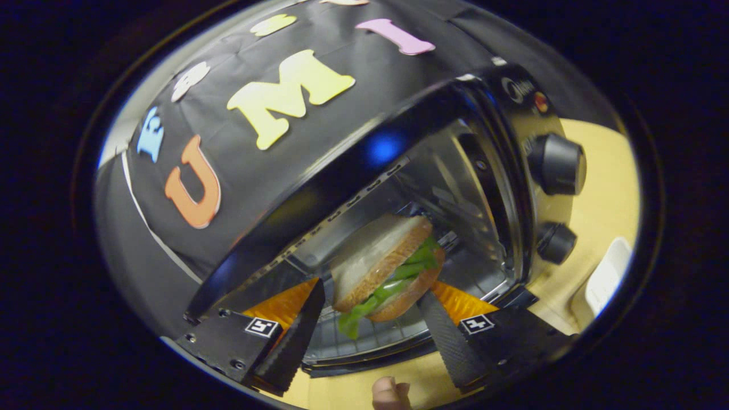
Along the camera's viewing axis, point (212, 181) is 428 mm out.
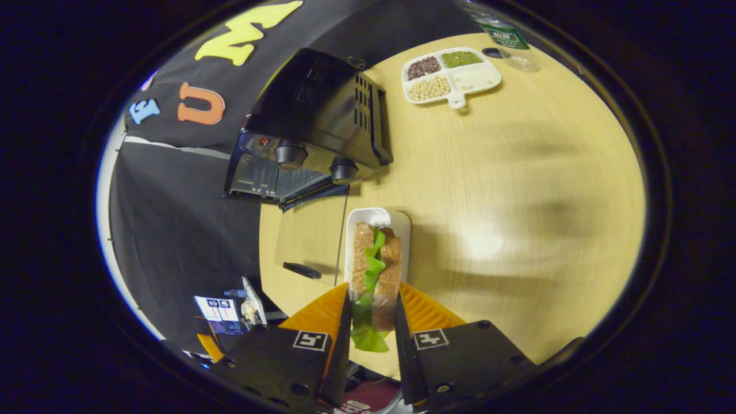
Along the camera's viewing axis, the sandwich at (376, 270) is 113 mm out.
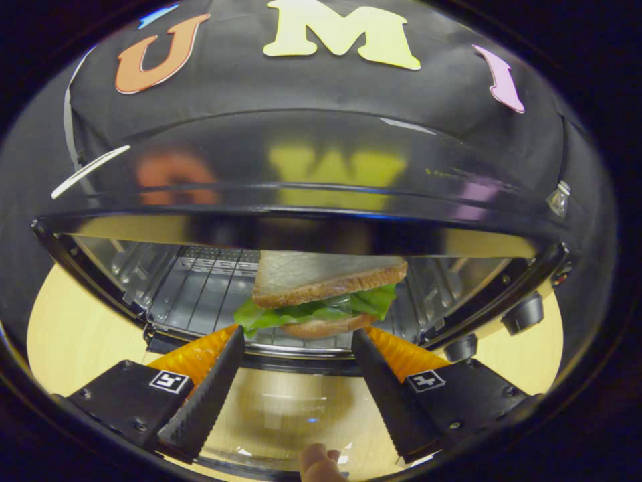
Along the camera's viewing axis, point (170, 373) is 61 mm out.
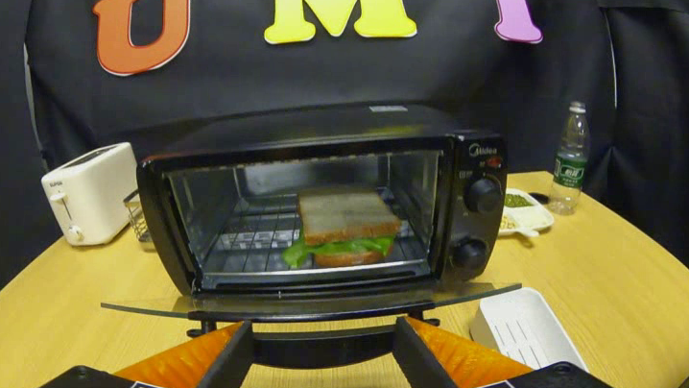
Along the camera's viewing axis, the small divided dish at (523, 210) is 445 mm out.
